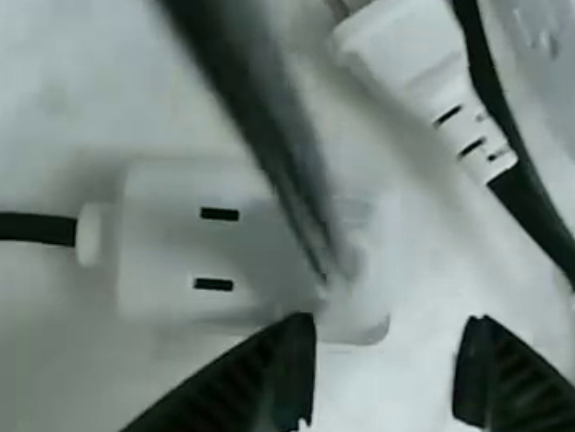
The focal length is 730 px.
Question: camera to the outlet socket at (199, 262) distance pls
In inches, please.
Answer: 5.5 inches

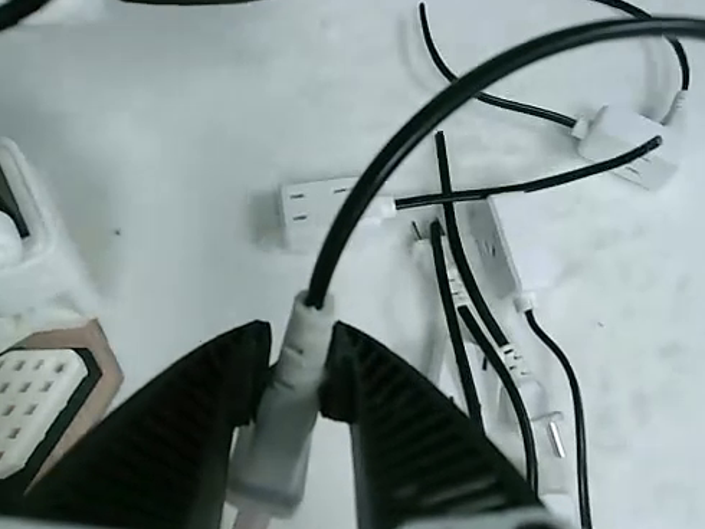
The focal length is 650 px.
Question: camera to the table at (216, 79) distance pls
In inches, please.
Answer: 14.0 inches

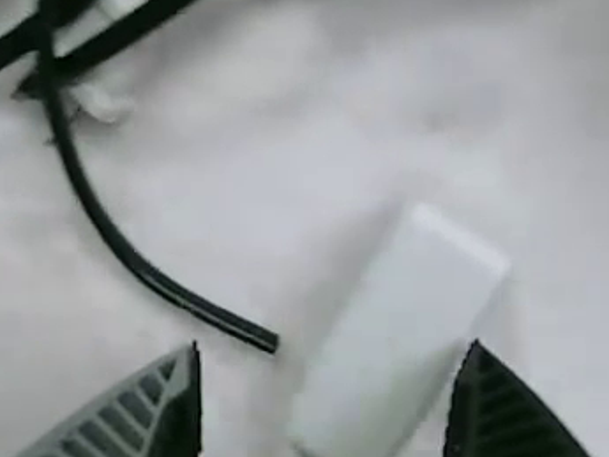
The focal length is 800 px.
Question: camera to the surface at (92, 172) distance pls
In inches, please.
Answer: 6.6 inches

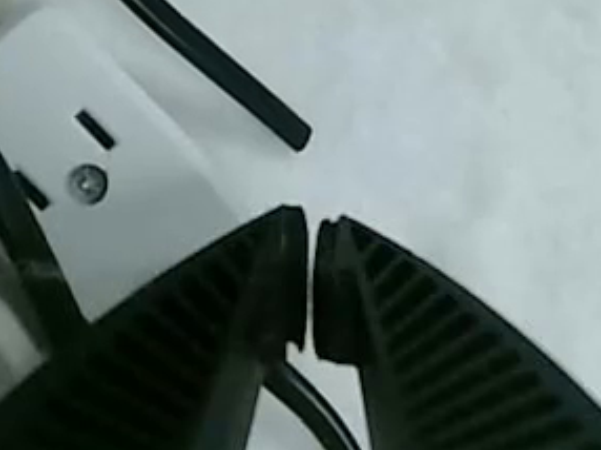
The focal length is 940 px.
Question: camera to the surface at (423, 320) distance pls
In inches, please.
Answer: 4.3 inches

